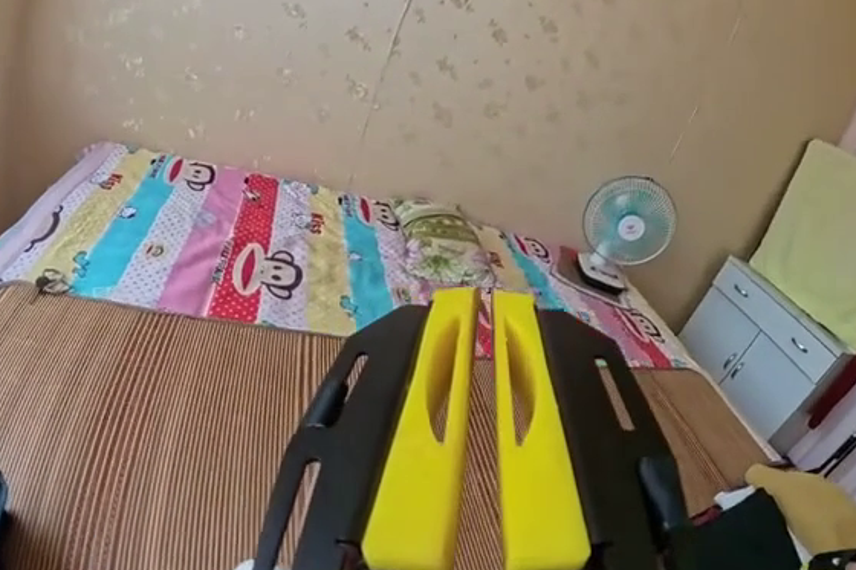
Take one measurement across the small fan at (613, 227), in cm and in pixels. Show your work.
True span ≈ 36.7 cm
Opposite edges: (589, 204), (647, 260)
Span in the image = √((647 - 589)² + (260 - 204)²) = 81 px
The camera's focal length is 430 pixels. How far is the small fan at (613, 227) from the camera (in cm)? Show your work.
Depth = focal length · true span / span in the image = 430 · 36.7 / 81 = 194.8 cm
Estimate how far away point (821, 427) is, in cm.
217.8
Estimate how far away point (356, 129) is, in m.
1.61
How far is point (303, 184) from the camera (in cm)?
164.7
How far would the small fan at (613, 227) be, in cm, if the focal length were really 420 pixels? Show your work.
Depth = focal length · true span / span in the image = 420 · 36.7 / 81 = 190.3 cm
